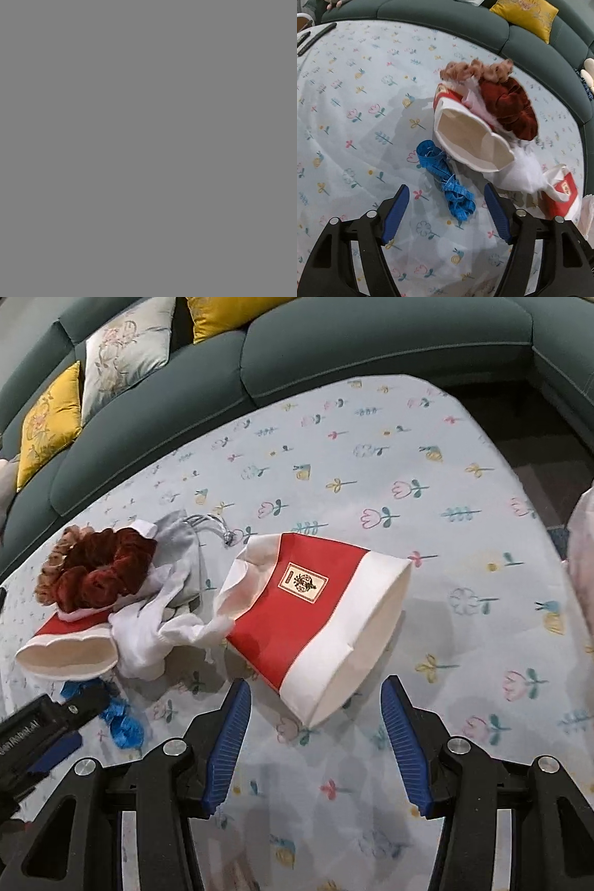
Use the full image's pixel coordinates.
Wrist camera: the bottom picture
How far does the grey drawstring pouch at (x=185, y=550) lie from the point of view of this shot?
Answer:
approximately 24.3 cm
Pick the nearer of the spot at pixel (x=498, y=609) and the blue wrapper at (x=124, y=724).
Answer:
the spot at pixel (x=498, y=609)
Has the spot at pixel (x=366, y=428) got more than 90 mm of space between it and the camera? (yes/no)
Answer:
yes
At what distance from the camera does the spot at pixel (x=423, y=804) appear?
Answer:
approximately 6.2 cm
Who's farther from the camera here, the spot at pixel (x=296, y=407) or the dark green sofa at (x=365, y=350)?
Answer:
the dark green sofa at (x=365, y=350)
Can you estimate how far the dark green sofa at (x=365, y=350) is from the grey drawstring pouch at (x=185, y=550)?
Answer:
approximately 57.8 cm
